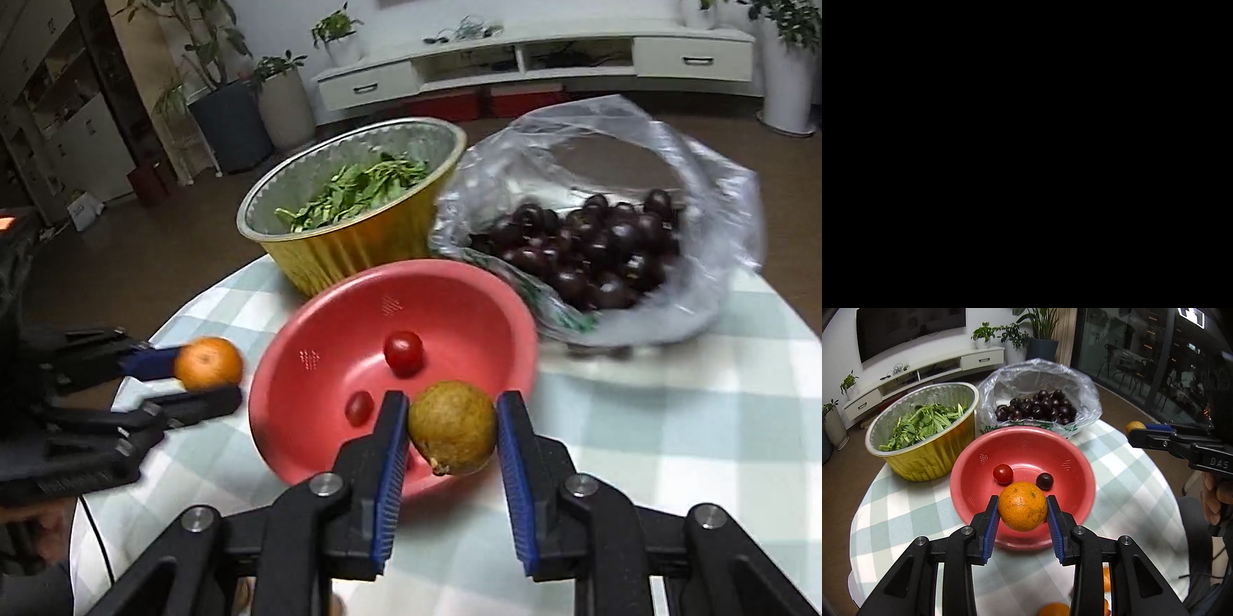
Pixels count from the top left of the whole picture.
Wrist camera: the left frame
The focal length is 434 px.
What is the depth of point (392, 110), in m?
2.005
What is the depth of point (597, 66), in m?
1.589
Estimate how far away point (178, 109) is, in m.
2.168
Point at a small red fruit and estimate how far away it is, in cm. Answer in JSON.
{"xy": [358, 406], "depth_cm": 29.7}
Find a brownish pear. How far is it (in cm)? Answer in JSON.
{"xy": [452, 426], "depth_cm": 10.6}
